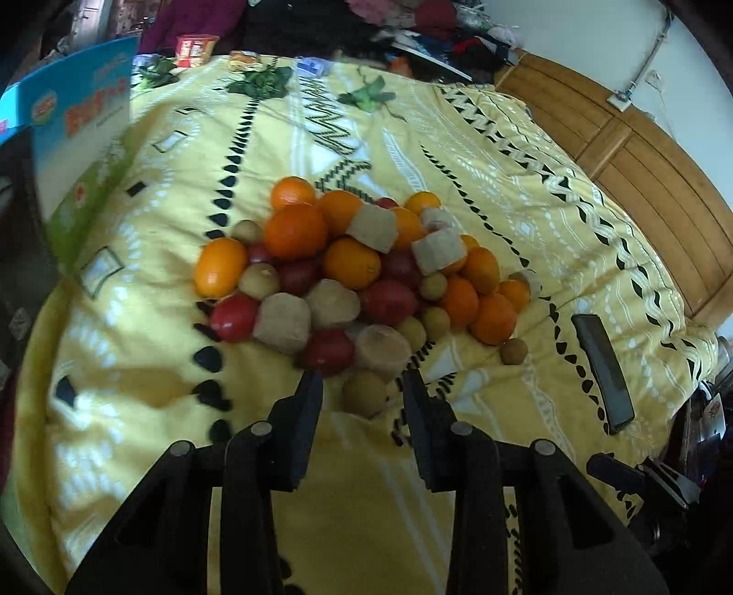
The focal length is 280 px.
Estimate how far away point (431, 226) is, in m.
0.250
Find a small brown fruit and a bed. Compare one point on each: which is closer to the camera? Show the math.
Small brown fruit: pixel (365, 394), depth: about 14.3 cm
Bed: pixel (527, 192), depth: about 46.5 cm
Depths: 14.3 < 46.5
Answer: small brown fruit
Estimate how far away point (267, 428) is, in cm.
7.6
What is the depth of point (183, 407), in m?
0.106
